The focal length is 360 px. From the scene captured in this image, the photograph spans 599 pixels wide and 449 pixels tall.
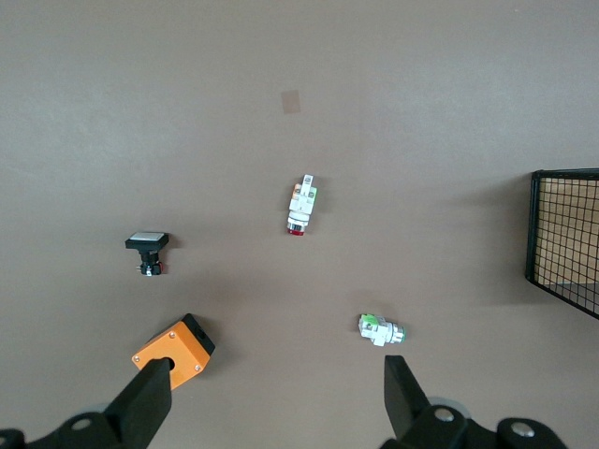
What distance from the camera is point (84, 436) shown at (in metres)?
0.098

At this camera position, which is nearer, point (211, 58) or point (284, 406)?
point (211, 58)

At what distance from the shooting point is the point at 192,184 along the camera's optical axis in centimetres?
51.3

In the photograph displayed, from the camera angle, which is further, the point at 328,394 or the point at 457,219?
the point at 328,394

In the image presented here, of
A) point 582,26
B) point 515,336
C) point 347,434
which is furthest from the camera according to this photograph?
point 347,434

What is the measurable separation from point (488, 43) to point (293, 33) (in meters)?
0.253

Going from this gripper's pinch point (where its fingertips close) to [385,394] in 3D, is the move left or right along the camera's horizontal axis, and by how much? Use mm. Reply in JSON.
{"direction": "right", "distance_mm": 45}

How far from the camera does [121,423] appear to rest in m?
0.112

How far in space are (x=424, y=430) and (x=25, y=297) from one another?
25.68 inches

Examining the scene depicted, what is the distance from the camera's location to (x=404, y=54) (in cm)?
47.1

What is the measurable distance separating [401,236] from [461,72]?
0.230 meters

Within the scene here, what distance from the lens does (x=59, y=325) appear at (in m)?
0.562

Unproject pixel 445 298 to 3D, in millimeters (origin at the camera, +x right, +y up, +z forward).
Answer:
(209, -103, 529)

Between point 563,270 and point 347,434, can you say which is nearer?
point 563,270

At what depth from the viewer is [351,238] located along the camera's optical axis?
0.518m

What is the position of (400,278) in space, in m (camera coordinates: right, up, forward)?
(0.142, -0.072, 0.526)

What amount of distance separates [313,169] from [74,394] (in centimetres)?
52.7

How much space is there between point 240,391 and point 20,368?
357 mm

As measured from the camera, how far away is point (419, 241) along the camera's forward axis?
0.515m

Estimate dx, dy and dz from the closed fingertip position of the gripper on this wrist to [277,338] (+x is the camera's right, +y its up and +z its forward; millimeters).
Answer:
(-28, -104, 387)

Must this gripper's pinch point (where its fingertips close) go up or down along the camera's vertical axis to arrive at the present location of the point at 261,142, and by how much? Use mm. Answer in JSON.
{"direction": "up", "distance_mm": 180}

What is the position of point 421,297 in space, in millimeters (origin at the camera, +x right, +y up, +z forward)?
(175, -102, 530)

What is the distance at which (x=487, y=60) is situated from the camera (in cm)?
46.8

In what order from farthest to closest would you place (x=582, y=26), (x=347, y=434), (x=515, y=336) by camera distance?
1. (x=347, y=434)
2. (x=515, y=336)
3. (x=582, y=26)

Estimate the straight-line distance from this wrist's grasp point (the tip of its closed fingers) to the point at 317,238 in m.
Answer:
0.361

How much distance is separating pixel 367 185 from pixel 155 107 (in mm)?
311

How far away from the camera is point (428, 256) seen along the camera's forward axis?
20.42 inches
